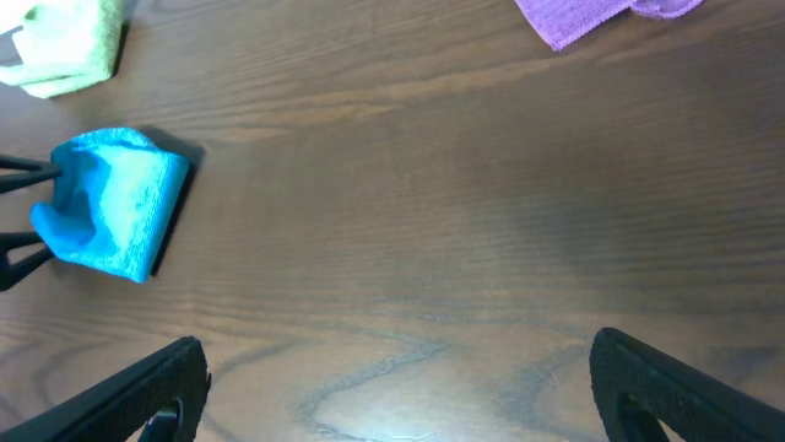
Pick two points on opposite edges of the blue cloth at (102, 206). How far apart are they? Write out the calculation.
Actual size ≈ 14.0 cm
Opposite edges: (82, 264), (131, 129)
Size in the image = √((131 - 82)² + (264 - 129)²) = 144 px
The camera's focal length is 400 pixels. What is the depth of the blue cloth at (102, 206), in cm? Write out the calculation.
Depth = focal length · actual size / size in the image = 400 · 14.0 / 144 = 38.9 cm
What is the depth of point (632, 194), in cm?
23.2
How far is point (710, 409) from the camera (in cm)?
6.0
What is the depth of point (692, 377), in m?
0.067
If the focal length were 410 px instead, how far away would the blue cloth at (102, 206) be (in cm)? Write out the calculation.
Depth = focal length · actual size / size in the image = 410 · 14.0 / 144 = 39.9 cm
